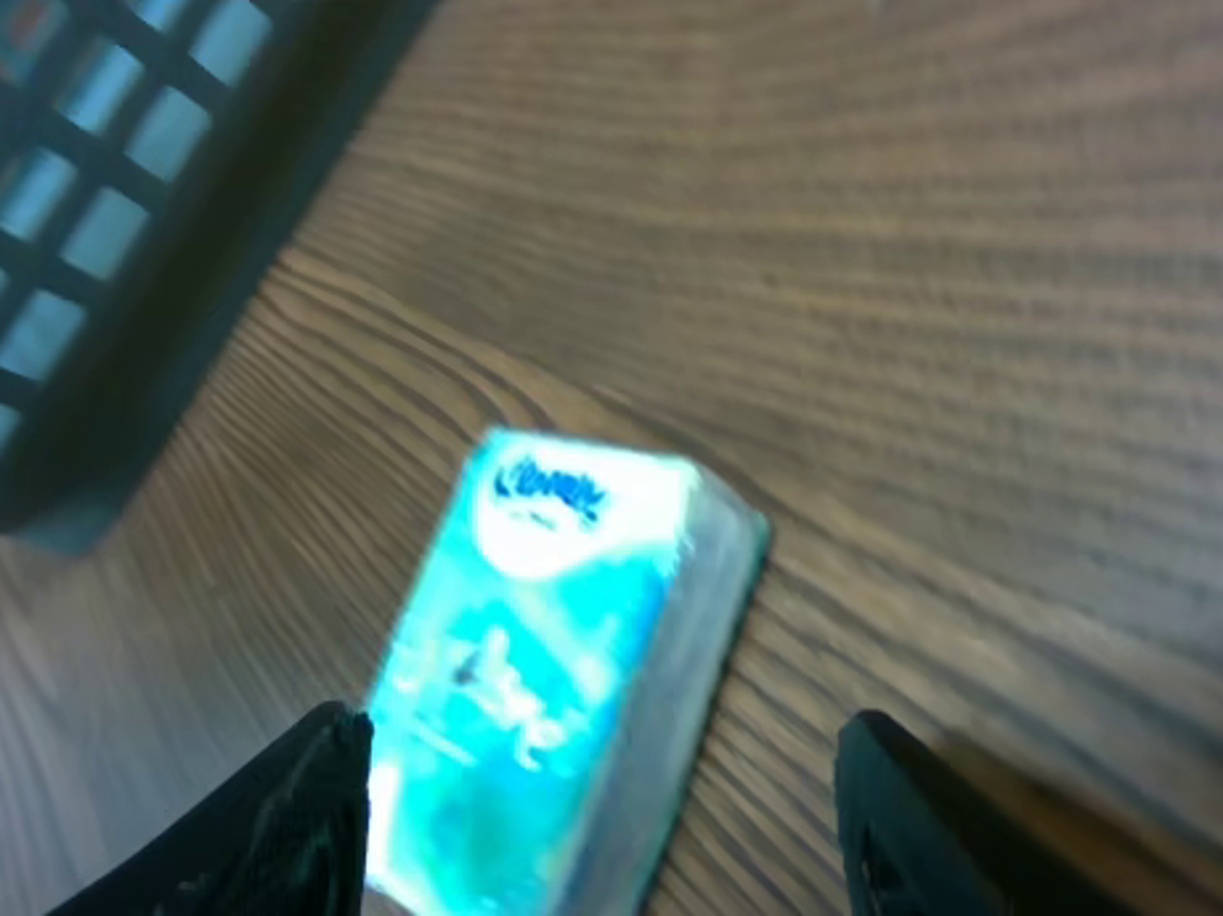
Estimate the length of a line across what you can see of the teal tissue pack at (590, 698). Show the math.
Physical size ≈ 5.3 cm
Opposite edges: (393, 634), (698, 734)
Size in the image = √((698 − 393)² + (734 − 634)²) = 321 px
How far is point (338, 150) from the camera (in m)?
0.312
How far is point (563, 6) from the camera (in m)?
0.261
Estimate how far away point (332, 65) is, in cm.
29.8
